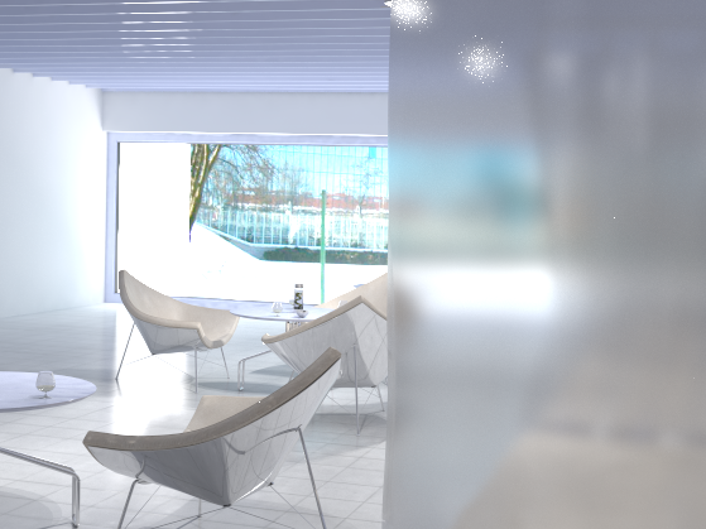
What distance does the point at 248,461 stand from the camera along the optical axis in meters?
3.73

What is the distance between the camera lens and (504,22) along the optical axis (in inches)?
86.3

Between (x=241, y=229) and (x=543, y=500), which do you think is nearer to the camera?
(x=543, y=500)

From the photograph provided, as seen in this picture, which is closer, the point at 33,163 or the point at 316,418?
the point at 316,418

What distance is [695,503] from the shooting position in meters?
2.14

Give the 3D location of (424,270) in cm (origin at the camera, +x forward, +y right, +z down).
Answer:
(227, 15, 1)

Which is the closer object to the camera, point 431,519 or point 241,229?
point 431,519

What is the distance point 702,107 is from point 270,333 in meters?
8.68

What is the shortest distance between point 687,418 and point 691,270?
29 cm

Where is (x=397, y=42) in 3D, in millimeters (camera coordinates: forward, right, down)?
(2248, 89, -445)

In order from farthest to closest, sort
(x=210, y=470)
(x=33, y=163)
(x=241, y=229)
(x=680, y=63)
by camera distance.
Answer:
(x=241, y=229) → (x=33, y=163) → (x=210, y=470) → (x=680, y=63)

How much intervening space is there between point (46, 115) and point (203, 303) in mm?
2723

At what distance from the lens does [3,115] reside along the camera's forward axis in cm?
1112

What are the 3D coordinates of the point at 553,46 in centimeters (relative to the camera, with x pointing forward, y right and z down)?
(219, 39, -43)

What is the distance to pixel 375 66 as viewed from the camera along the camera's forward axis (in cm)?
981

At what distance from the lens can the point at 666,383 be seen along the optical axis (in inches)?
84.0

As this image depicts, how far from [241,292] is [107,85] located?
3333 mm

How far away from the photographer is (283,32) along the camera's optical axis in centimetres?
819

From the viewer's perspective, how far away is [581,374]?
2.17 meters

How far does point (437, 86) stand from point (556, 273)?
437mm

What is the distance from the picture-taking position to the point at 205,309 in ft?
26.1

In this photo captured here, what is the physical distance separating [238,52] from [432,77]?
742 cm

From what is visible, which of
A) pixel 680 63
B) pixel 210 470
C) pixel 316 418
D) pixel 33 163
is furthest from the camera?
pixel 33 163
